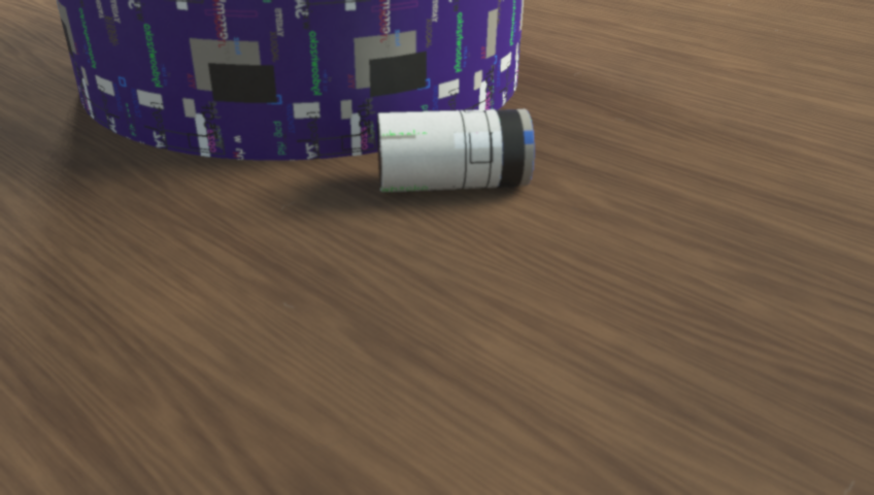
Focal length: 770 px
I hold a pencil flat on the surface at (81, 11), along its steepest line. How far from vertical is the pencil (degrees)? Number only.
0

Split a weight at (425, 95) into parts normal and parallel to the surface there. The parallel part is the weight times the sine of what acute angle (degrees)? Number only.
90

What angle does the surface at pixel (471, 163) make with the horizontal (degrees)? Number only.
85

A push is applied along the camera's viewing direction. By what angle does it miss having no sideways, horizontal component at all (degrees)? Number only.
58

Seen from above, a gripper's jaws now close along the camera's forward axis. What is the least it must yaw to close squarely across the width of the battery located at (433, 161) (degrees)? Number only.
7

